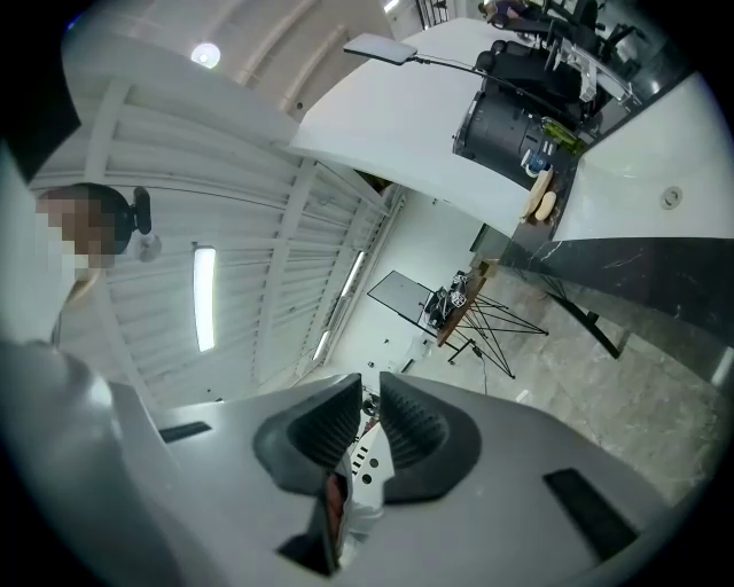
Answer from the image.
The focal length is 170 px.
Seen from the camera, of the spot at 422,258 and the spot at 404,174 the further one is the spot at 422,258.
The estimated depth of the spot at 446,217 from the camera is four hundred twenty-six centimetres.
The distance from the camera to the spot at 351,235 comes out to three hundred seventy-six centimetres.
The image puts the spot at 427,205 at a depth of four hundred thirty-seven centimetres.
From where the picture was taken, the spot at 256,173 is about one hundred forty-two centimetres away.
